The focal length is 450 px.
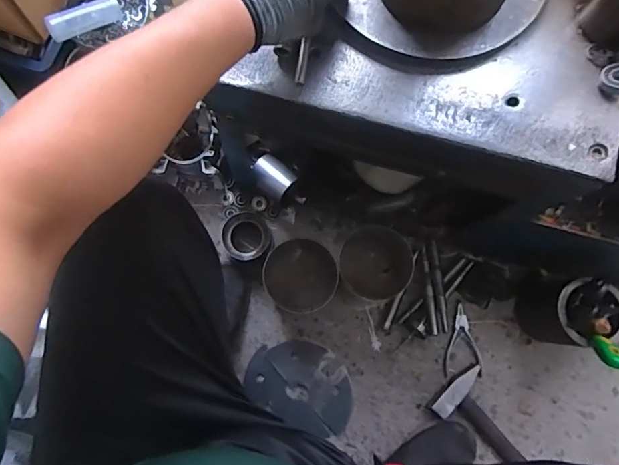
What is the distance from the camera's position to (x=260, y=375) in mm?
860

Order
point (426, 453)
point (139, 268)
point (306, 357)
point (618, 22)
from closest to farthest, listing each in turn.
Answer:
1. point (139, 268)
2. point (618, 22)
3. point (426, 453)
4. point (306, 357)

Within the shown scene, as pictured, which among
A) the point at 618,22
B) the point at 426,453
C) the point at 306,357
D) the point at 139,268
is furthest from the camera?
the point at 306,357

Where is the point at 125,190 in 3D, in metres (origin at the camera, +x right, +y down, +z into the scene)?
(-0.144, -0.033, 0.346)

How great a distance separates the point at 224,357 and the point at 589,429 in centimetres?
75.3

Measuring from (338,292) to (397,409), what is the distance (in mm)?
236

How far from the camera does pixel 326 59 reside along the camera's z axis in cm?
50.3

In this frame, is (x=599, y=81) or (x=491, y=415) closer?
(x=599, y=81)

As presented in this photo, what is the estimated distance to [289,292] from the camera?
90.5 cm

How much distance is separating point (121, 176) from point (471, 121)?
14.46 inches

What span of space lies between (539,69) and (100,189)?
474mm

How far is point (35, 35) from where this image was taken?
2.071 feet

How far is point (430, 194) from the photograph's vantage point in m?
0.796

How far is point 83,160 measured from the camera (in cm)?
29.8

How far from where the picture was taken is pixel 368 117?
49.2cm

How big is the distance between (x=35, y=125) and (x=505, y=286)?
82.3 centimetres

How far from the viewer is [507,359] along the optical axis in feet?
2.916

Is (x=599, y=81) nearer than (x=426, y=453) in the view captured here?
Yes

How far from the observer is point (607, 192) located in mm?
681

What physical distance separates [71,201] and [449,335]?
0.756 m

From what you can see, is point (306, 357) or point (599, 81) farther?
point (306, 357)

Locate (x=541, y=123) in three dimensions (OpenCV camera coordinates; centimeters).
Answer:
(25.0, -11.8, 49.9)

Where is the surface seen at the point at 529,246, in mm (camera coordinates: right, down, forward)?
(437, 26, 935)
